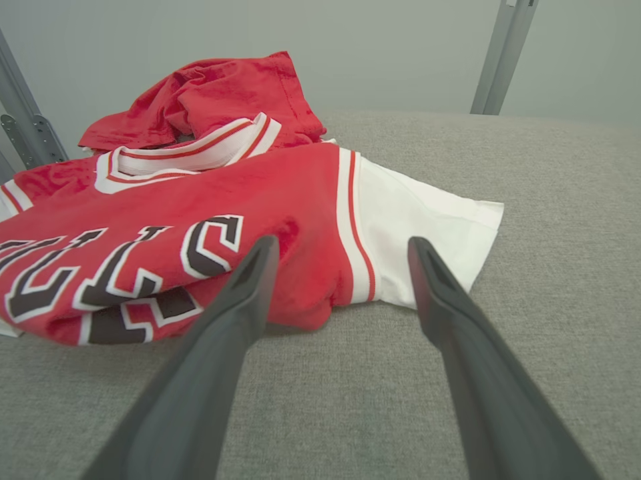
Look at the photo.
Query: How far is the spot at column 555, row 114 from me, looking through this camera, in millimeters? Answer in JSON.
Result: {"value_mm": 701}
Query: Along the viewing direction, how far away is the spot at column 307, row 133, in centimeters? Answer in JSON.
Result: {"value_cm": 30.3}
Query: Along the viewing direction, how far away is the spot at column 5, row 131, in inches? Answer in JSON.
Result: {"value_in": 25.9}
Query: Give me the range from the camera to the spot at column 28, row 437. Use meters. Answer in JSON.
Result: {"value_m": 0.147}
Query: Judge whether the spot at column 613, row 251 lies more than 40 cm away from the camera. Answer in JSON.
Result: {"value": false}
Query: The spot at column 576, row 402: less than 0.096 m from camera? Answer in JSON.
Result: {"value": false}
